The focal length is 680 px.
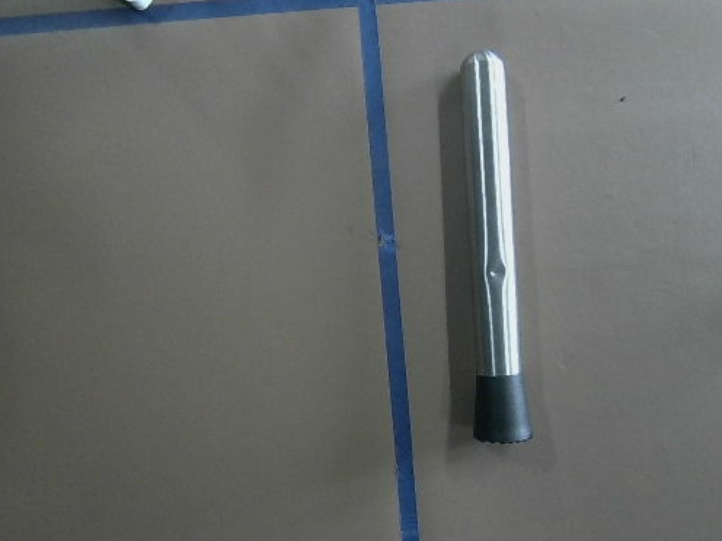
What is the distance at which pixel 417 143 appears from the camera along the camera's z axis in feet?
1.224

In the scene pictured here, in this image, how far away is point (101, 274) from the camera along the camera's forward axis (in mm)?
382

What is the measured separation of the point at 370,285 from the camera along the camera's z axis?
376 millimetres

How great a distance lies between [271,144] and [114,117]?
0.286 feet

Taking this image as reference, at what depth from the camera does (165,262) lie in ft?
1.249

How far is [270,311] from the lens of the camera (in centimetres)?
37.8

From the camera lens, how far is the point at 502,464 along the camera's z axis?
14.71 inches

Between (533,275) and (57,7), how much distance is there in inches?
11.78

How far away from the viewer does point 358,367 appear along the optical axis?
37.7 centimetres

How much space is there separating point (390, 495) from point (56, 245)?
0.231m

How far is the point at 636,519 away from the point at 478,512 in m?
0.090

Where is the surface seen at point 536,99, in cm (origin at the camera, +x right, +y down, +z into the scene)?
(9.7, -9.4, 36.9)

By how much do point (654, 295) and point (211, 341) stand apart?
0.247 m

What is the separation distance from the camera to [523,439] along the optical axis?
1.129 ft

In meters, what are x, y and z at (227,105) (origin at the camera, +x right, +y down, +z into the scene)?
(-0.073, -0.091, 0.378)

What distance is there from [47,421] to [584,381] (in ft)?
0.981

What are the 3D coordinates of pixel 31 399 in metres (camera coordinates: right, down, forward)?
(-0.182, 0.071, 0.385)

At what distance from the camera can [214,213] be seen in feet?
1.244
